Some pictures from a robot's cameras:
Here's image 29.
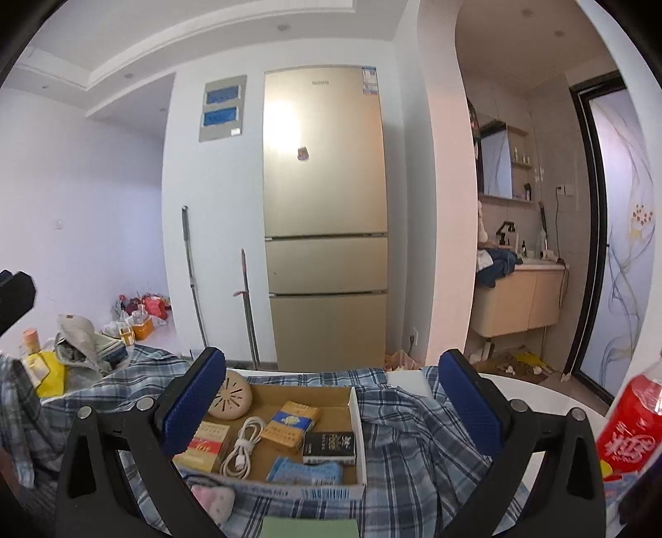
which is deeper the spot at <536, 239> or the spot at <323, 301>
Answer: the spot at <536, 239>
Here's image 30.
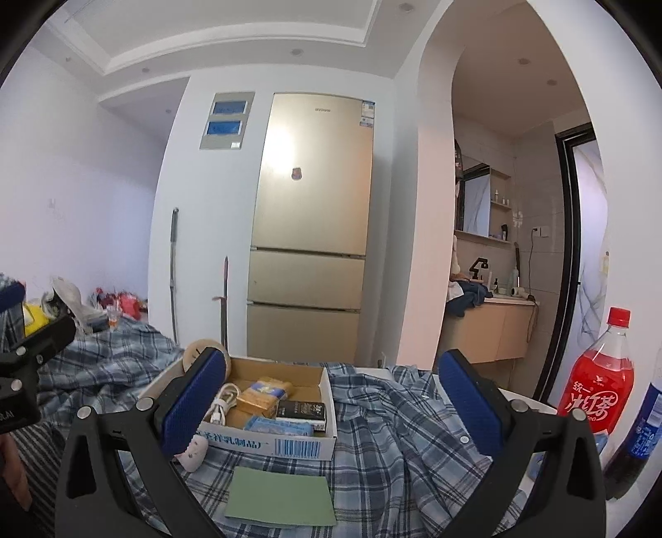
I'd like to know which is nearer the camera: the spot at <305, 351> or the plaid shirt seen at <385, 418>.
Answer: the plaid shirt seen at <385, 418>
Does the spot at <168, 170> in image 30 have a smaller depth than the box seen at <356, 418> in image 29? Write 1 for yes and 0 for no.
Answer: 0
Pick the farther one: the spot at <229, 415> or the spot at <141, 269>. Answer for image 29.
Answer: the spot at <141, 269>
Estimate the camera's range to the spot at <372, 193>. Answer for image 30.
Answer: 64.2 inches
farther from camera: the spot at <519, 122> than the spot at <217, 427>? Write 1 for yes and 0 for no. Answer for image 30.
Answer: 1
